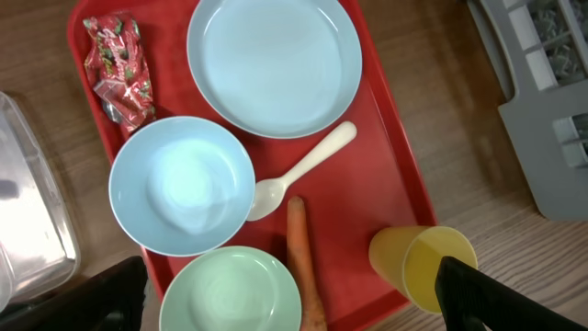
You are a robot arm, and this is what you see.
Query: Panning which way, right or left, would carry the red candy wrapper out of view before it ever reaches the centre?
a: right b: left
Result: a: right
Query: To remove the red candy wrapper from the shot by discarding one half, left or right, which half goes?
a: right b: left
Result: b: left
